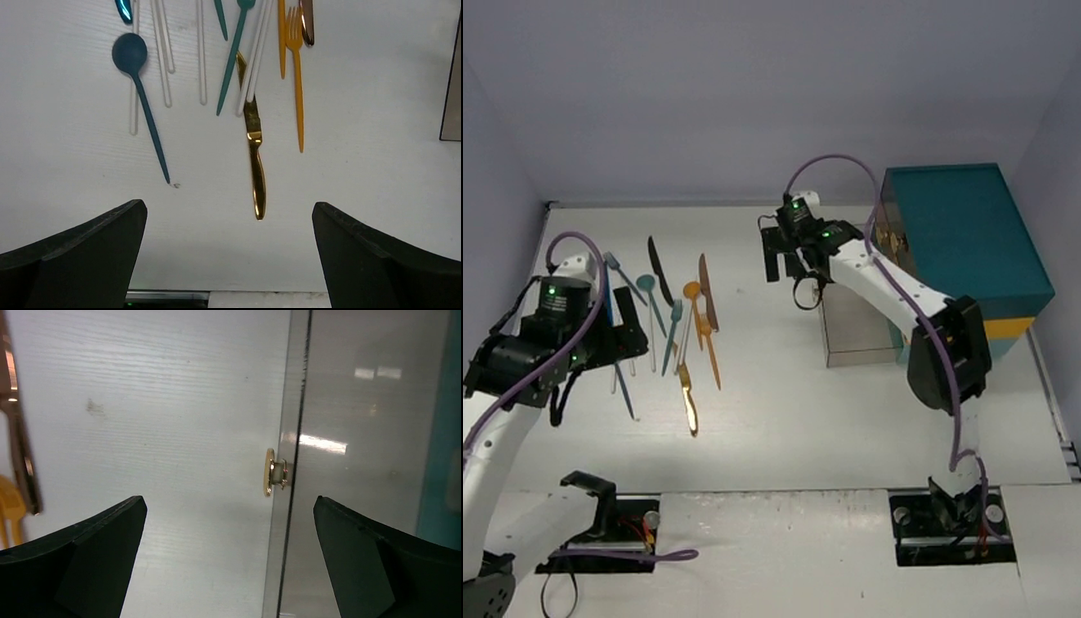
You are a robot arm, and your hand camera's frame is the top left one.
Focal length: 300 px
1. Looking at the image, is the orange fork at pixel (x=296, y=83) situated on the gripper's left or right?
Right
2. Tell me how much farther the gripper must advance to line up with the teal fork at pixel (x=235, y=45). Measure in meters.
Roughly 0.262 m
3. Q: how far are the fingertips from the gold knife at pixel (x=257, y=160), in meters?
Roughly 0.239 m
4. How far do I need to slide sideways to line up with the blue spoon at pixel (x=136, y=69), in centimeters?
11.0 cm left
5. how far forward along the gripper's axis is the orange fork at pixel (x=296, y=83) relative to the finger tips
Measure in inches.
Roughly 9.7 in
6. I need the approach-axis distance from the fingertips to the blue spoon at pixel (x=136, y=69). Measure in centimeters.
Roughly 21.3 cm
